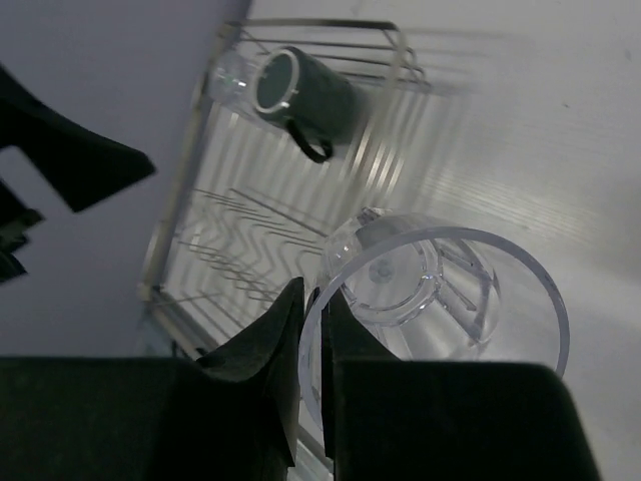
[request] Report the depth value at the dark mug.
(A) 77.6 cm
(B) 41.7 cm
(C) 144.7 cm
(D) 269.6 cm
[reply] B
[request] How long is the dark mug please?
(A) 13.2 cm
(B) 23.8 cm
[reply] A
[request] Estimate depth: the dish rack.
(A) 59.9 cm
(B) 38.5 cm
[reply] A
